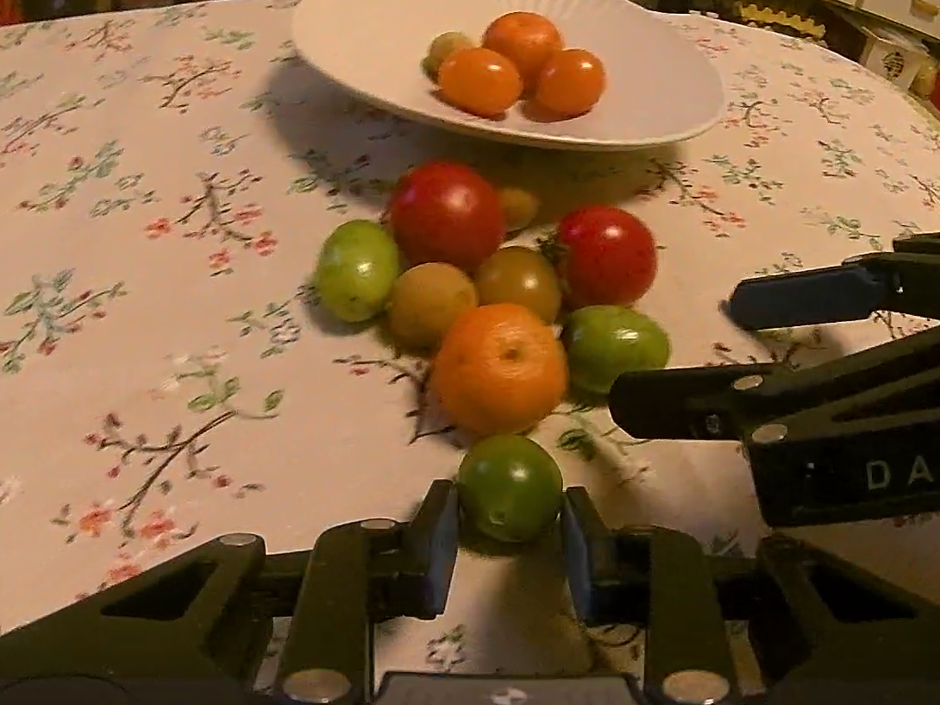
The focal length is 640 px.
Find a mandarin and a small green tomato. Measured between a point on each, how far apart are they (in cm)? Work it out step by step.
Mandarin: at (501, 366), depth: about 16.7 cm
Small green tomato: at (510, 488), depth: about 14.8 cm
Difference in the image plane: about 2.8 cm
Depth difference = 16.7 - 14.8 = 1.9 cm
Distance = sqrt(difference in the image plane^2 + depth difference^2) = sqrt(2.8^2 + 1.9^2) = 3.4 cm
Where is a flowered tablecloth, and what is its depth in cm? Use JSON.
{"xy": [53, 295], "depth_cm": 18.5}
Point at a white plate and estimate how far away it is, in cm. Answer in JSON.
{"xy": [356, 19], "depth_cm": 28.5}
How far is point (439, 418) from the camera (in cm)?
18.5
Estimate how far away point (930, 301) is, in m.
0.167
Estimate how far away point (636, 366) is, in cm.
18.7
